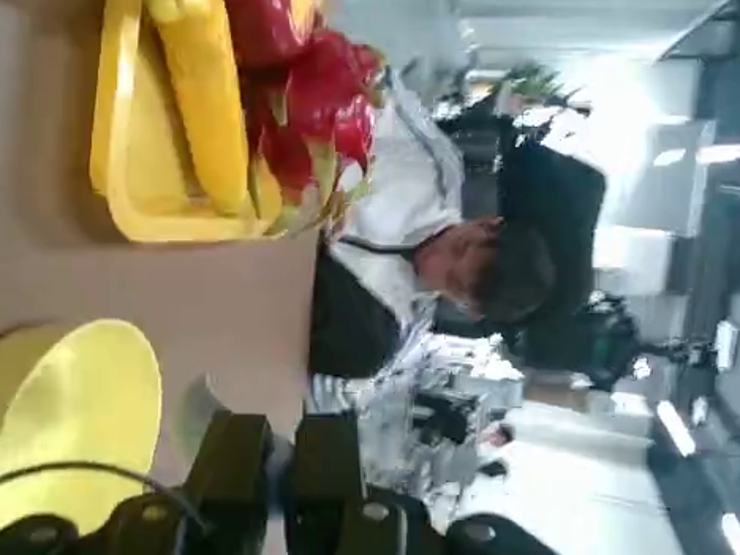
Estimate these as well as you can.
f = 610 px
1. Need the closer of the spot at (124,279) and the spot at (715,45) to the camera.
spot at (124,279)
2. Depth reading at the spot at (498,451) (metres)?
6.27
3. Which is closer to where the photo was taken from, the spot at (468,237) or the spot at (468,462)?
spot at (468,237)
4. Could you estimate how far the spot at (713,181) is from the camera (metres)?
5.96
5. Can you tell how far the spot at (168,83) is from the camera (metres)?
0.37
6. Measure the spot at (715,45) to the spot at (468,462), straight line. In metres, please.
4.43
